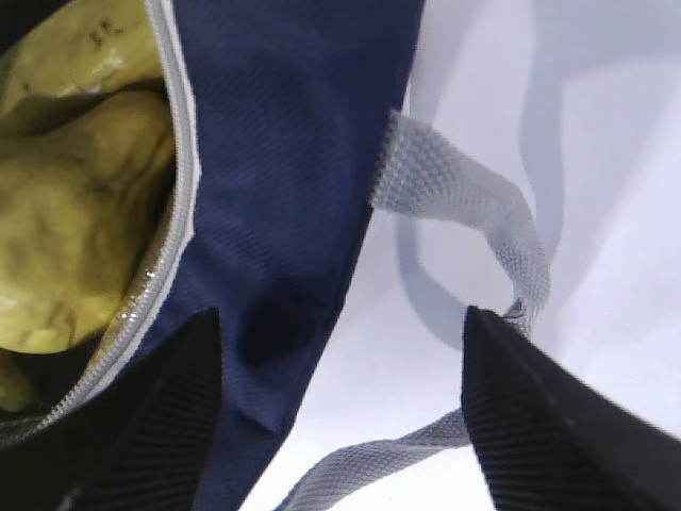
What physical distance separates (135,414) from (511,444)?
0.06 meters

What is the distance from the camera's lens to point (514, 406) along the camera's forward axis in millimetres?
90

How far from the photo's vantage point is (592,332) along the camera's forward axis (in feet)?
0.77

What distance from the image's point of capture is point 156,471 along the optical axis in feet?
0.27

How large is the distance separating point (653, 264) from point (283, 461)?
206 mm

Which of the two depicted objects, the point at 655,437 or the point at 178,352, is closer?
the point at 655,437

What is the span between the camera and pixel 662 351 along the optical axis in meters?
0.23

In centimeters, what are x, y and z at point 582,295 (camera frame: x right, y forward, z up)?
(10.6, 23.2, -2.6)

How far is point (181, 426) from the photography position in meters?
0.09

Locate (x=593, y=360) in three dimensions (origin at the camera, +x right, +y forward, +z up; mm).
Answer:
(112, 236, -56)

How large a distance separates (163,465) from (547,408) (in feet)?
0.20

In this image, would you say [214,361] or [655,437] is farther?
[214,361]

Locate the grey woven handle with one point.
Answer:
(468, 213)

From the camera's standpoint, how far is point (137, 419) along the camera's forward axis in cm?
7.7

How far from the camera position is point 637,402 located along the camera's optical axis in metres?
0.23

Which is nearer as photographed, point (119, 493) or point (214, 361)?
point (119, 493)

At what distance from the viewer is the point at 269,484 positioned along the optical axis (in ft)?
0.94
